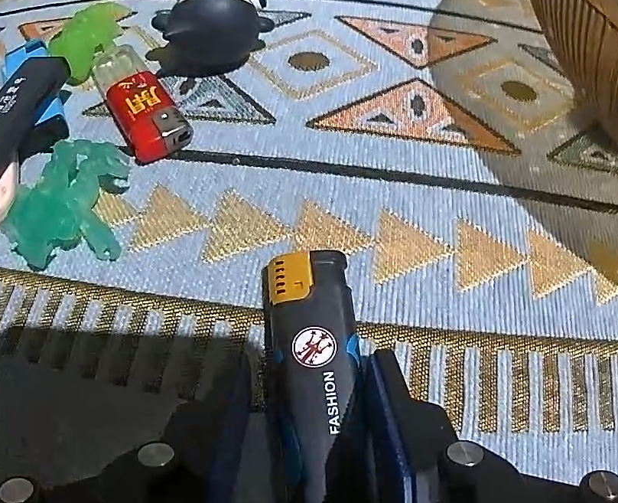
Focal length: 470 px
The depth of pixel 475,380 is 13 centimeters.
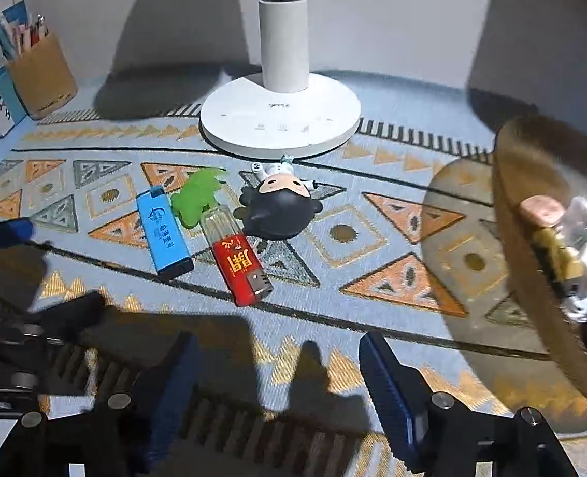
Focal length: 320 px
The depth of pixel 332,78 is 35 centimeters.
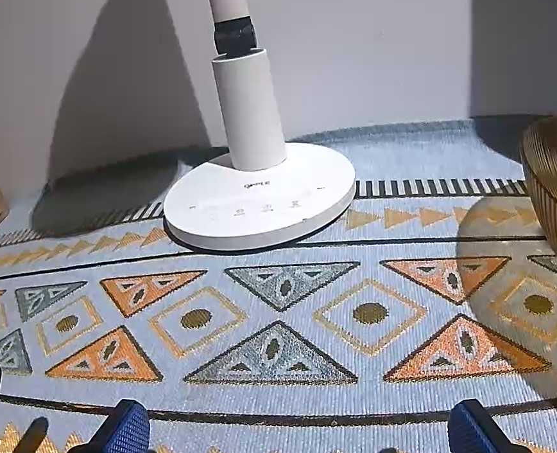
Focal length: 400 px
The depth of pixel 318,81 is 37 centimeters.
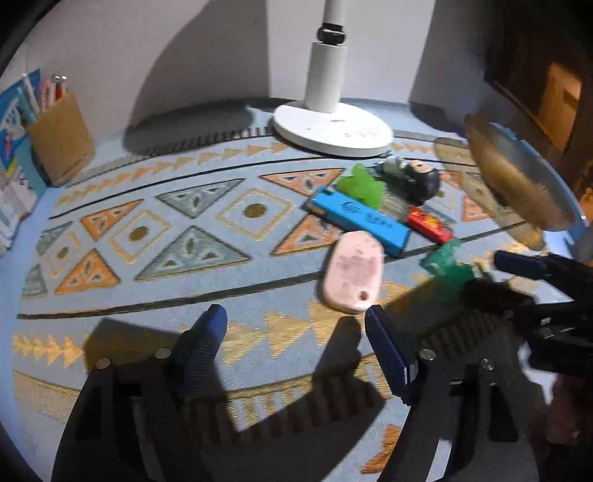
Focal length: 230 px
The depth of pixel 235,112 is 29 centimeters.
